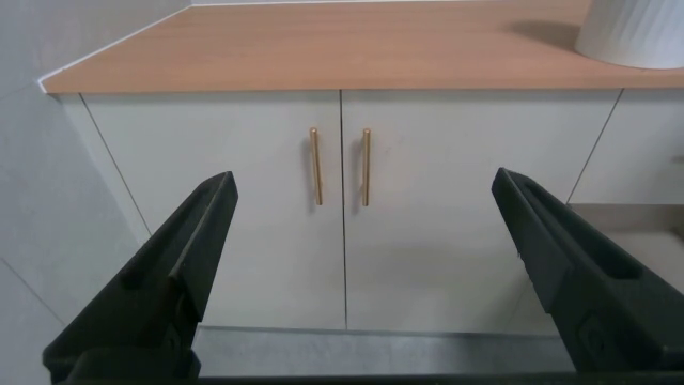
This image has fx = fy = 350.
1. whether the spot at (138, 215) is farther from the viewer than the spot at (469, 123)
Yep.
2. In this image, which is closer: the spot at (288, 321) or the spot at (528, 68)?
The spot at (528, 68).
3. Which has the larger distance to the camera, the spot at (283, 175) or the spot at (332, 313)?
The spot at (332, 313).
4. Tell me how far it is between the spot at (528, 68) and the spot at (283, 175).
15.1 inches.
5. What depth does the camera see the spot at (285, 274) at?
28.8 inches.
6. What's the as-the-crow-flies distance from the spot at (288, 321) to the spot at (469, 123)?
24.4 inches.
